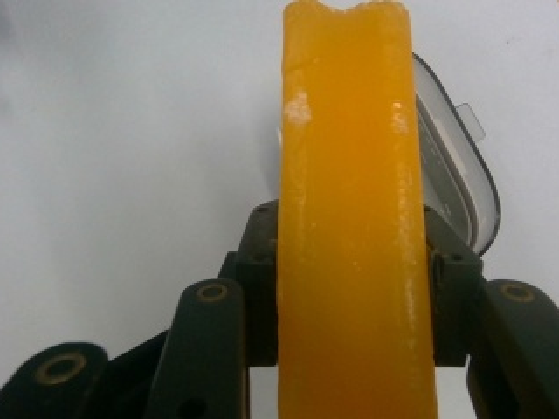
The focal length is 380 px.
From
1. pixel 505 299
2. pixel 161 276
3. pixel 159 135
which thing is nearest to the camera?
pixel 505 299

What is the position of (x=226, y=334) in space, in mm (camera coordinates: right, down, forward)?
(-8, 20, 62)

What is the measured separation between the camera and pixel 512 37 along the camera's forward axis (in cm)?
25.7

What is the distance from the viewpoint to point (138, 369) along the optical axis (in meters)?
0.07

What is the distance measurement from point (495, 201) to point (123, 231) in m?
0.20

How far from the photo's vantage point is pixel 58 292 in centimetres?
22.6

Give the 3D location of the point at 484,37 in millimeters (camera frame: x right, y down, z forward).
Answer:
(146, -123, 258)

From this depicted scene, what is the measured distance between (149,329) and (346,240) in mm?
178

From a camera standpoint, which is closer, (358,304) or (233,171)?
(358,304)

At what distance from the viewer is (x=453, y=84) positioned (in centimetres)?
25.0

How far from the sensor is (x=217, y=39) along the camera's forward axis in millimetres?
263

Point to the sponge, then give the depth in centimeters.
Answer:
(348, 199), 7.7 centimeters

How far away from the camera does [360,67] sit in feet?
0.27

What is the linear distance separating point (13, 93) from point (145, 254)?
5.53 inches

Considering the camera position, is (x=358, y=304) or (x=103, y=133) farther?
(x=103, y=133)

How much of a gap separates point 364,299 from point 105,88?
9.63 inches

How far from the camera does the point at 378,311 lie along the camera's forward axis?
0.07 meters

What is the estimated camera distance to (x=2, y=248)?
9.19 inches
